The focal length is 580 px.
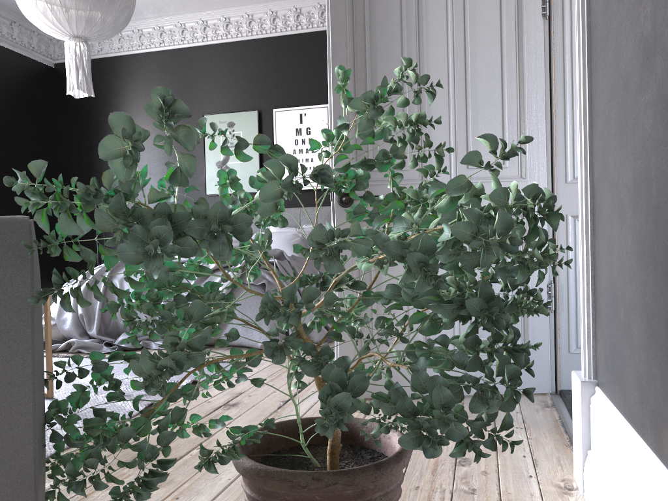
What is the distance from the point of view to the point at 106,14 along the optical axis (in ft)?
12.6

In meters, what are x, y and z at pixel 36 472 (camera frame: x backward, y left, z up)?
(-0.86, 0.44, -0.31)

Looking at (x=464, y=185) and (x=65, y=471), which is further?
(x=65, y=471)

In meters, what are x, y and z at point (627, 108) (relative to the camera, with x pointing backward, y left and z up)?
(-1.29, -0.65, 0.34)

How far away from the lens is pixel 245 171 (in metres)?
7.54

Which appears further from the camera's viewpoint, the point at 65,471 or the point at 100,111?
the point at 100,111

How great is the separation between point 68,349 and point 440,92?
11.4ft

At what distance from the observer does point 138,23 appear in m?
7.81

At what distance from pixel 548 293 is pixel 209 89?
605 centimetres

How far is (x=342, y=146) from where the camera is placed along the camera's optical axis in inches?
43.4

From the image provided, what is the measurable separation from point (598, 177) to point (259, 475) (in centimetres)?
121

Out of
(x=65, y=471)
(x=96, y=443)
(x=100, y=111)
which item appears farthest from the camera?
(x=100, y=111)

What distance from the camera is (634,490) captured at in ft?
3.97

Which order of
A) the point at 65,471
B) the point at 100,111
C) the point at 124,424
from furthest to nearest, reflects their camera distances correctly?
the point at 100,111 > the point at 124,424 > the point at 65,471

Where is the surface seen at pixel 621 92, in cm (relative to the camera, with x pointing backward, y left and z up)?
(-134, -66, 39)

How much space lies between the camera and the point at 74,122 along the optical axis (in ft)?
27.0

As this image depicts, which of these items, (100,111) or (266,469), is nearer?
(266,469)

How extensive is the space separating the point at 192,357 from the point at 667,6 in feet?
3.23

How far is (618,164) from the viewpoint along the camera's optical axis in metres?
1.38

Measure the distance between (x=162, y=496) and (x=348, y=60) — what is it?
2.09m

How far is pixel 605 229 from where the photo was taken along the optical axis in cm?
154

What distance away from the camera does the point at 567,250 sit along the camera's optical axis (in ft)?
9.42

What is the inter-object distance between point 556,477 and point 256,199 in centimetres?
153
